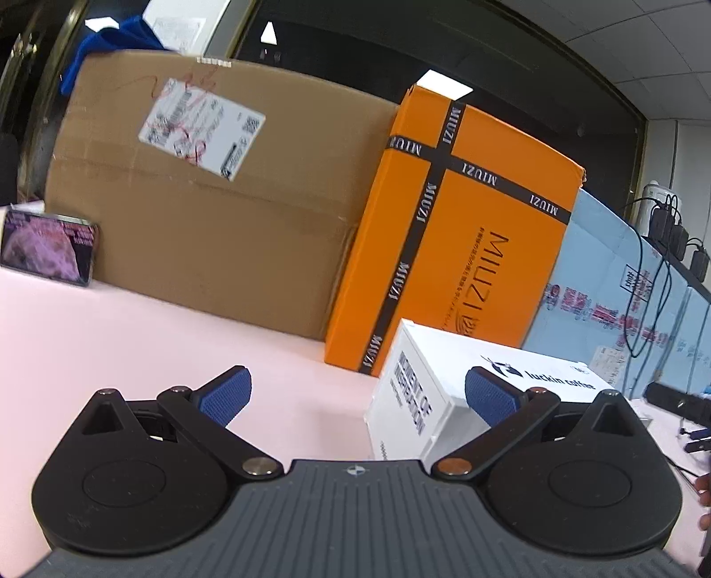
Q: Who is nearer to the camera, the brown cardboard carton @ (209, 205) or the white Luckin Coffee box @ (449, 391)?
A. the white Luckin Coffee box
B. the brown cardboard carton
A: A. the white Luckin Coffee box
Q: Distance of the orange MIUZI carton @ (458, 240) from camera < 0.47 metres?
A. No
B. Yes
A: B. Yes
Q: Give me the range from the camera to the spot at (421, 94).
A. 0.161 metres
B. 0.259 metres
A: B. 0.259 metres
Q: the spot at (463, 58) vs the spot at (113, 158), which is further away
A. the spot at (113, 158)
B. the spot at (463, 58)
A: B. the spot at (463, 58)
